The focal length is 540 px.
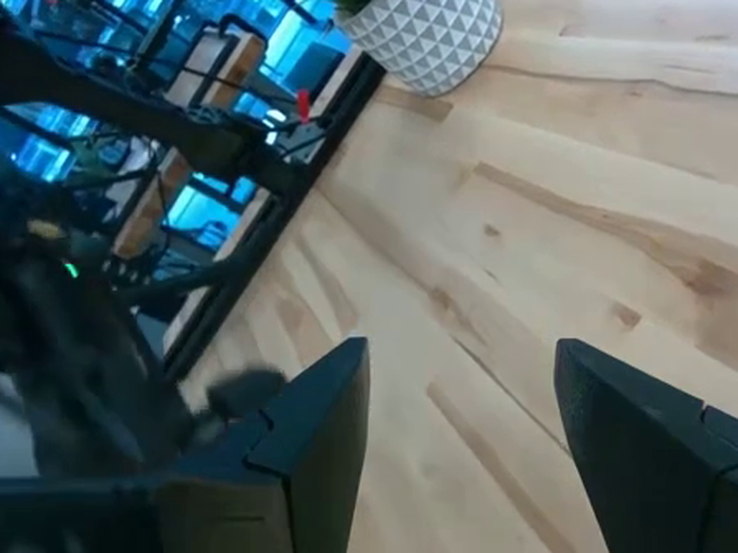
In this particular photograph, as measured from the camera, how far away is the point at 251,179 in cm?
72.6

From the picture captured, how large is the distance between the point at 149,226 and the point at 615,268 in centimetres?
168.0

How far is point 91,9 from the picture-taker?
3.807 m

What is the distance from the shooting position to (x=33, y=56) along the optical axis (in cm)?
50.1

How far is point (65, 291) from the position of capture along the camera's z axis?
29.8 cm

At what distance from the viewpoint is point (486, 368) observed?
368 mm

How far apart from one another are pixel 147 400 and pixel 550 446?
0.226 m

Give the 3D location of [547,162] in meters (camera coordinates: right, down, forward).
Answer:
(0.139, -0.089, 0.406)

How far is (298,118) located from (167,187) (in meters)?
1.071

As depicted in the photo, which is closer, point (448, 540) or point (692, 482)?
point (692, 482)

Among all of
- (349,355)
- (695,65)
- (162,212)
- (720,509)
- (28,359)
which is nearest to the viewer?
(720,509)

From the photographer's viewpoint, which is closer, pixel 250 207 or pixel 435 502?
pixel 435 502

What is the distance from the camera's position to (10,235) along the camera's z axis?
291mm

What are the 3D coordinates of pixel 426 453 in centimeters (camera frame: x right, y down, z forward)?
(4.1, 12.5, 37.9)

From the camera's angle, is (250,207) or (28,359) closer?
(28,359)

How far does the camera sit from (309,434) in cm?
6.7

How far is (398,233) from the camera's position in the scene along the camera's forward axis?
1.724 feet

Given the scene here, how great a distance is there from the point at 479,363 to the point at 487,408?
34 millimetres

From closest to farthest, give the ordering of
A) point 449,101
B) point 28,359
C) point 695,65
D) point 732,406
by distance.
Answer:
point 732,406, point 28,359, point 695,65, point 449,101

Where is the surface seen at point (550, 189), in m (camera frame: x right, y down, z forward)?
(0.136, -0.066, 0.391)

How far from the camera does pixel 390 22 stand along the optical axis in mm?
508

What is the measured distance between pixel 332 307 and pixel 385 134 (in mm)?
222

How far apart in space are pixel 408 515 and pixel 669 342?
0.209 metres
